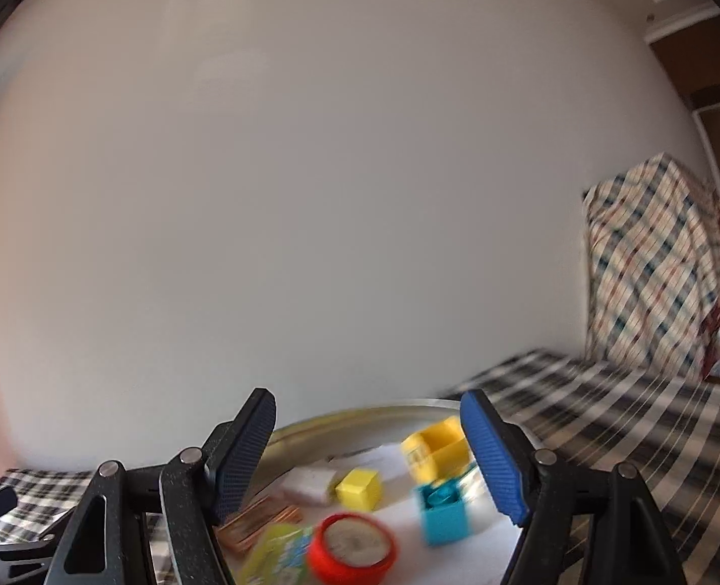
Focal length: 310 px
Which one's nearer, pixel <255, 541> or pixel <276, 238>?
pixel <255, 541>
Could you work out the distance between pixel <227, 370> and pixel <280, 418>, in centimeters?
10.2 cm
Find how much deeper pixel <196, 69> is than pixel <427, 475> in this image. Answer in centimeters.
18.5 cm
